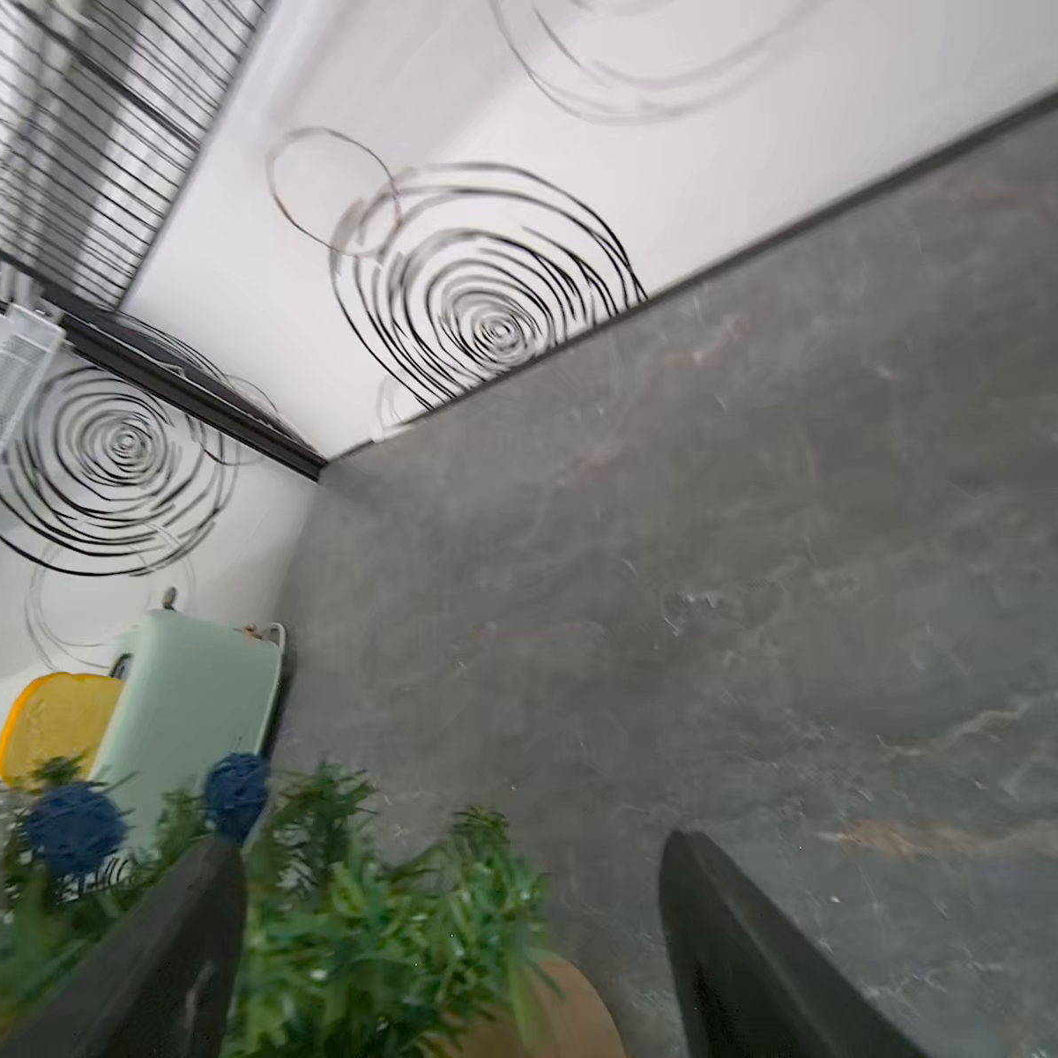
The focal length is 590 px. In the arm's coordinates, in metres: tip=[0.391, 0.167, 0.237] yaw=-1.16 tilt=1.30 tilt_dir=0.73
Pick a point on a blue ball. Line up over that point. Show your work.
Blue ball: pixel (76, 828)
Going straight down, the gripper lands at: (920, 974)
Gap right in the picture: about -0.164 m
Gap up in the picture: about 0.031 m
Picture right, in the arm's axes = (cos(yaw), sin(yaw)) = (cos(-1.16), sin(-1.16)) = (0.399, -0.917)
Picture up, in the arm's axes = (-sin(yaw), cos(yaw)) = (0.917, 0.399)
Move = gap right * picture right + gap up * picture up = -0.164 * (0.399, -0.917) + 0.031 * (0.917, 0.399) = (-0.037, 0.163) m
Goal = tip + move = (0.391, 0.167) + (-0.037, 0.163) = (0.354, 0.330) m
Length of the move = sqrt((-0.037)^2 + 0.163^2) = 0.167 m
Lined up already (within 0.02 m)? 0.167 >= 0.02, so no
